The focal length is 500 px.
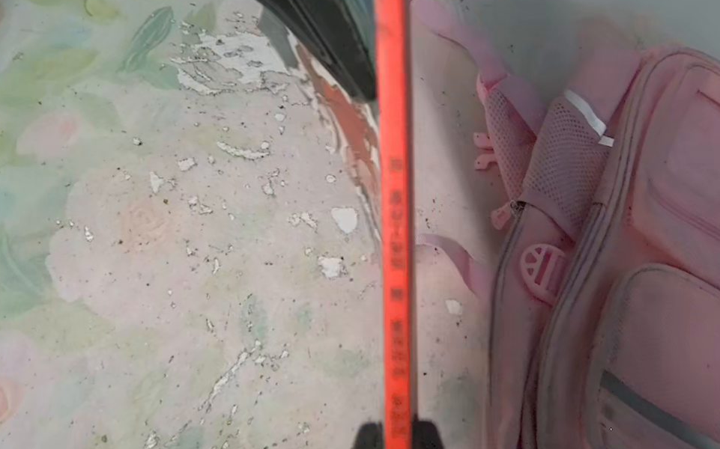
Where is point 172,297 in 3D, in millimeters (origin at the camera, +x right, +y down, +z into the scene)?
(-129, 45, 370)

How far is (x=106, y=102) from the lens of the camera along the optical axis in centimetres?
40.0

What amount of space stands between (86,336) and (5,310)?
0.185 feet

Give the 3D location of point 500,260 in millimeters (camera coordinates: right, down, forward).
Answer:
(96, 21, 341)

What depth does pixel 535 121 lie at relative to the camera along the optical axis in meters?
0.378

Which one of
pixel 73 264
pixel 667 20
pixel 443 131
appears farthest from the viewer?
pixel 667 20

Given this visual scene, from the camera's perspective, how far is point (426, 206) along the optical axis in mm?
395

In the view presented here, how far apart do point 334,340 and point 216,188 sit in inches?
5.38

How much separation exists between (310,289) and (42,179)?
21.1 centimetres

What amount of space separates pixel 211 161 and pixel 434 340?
8.21 inches

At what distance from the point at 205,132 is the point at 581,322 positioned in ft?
0.979

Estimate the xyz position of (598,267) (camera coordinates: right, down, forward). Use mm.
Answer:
(157, 25, 329)

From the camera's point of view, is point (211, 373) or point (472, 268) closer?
point (211, 373)

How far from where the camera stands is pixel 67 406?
35.0 centimetres

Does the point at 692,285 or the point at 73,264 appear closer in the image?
the point at 692,285

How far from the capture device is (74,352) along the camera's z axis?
1.175 ft

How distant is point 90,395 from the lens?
0.353 meters

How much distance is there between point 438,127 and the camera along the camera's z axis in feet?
1.351

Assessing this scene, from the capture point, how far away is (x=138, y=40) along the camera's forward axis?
0.416m

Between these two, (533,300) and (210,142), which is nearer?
(533,300)

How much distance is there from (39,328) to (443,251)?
0.922ft

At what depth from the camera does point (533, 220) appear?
0.345 meters

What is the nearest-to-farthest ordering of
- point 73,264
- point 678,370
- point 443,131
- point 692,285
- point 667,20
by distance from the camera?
point 678,370
point 692,285
point 73,264
point 443,131
point 667,20
